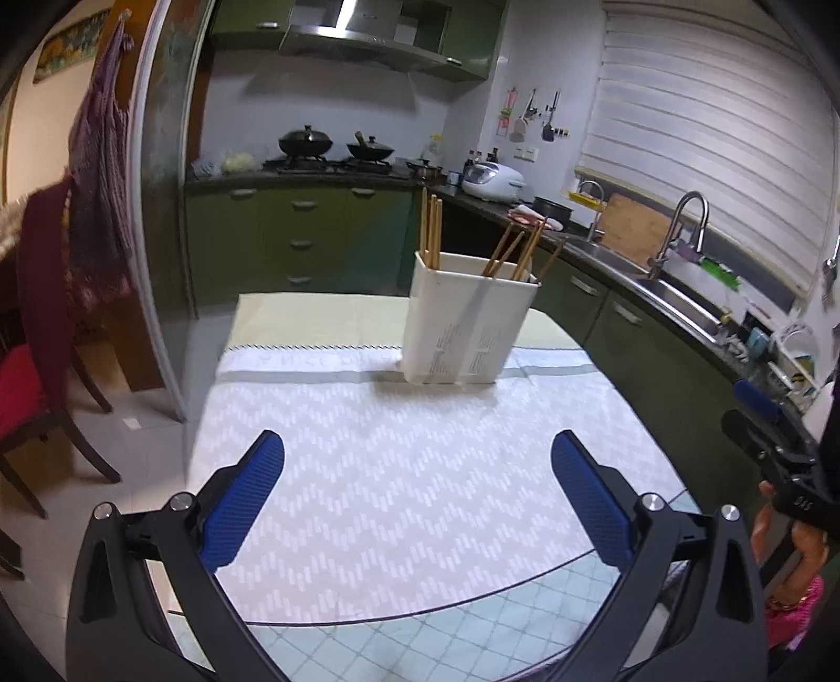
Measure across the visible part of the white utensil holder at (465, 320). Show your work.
Real size: about 16.3 cm
Edges: (461, 383), (478, 258)
Size in the image = sqrt((478 - 461)^2 + (383 - 258)^2) = 126 px
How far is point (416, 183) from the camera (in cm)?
170.9
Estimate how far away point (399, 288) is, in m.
2.084
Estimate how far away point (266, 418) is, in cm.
32.0
